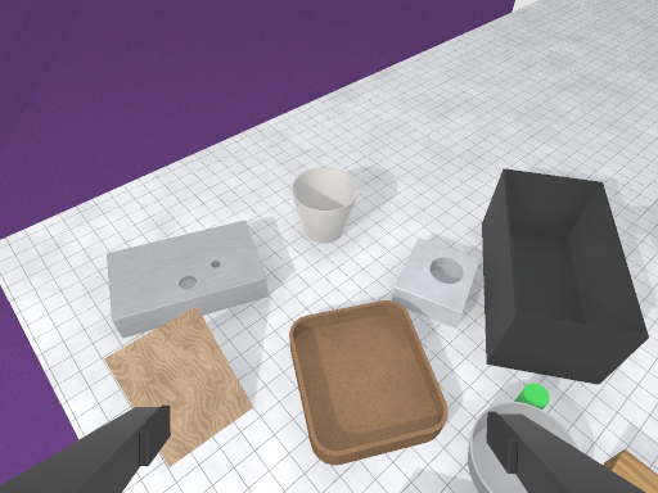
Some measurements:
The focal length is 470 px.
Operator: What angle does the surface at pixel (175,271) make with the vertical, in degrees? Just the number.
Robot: 90
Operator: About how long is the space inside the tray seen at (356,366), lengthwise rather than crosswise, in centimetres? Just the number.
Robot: 13.3
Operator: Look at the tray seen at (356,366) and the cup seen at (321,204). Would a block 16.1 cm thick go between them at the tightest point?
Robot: no
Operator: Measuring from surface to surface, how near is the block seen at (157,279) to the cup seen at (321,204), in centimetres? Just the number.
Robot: 6.1
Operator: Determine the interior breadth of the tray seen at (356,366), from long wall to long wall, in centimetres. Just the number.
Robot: 11.8
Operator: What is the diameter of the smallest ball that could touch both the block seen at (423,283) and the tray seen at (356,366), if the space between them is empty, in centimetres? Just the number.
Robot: 1.5
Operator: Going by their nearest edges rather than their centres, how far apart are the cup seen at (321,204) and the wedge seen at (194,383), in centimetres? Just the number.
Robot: 16.6
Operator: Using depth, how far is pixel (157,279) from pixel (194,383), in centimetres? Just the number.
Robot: 13.0
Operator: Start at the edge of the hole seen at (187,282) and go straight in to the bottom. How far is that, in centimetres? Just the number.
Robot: 0.6
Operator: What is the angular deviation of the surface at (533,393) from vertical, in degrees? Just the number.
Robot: 89
